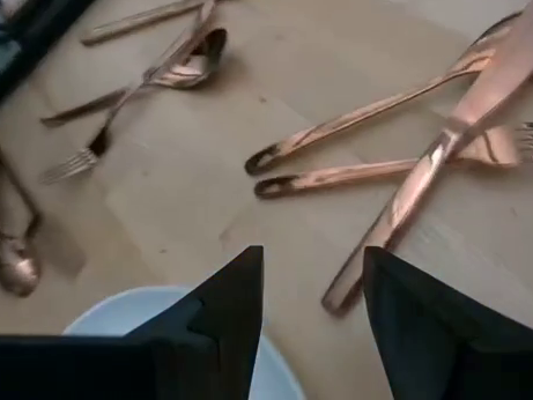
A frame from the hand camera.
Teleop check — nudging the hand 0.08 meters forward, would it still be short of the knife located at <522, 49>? Yes
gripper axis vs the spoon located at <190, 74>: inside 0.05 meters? No
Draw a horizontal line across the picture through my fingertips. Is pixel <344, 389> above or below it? Below
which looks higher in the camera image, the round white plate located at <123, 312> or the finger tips The finger tips
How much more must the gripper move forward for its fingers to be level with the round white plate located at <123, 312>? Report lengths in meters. Around 0.083 meters
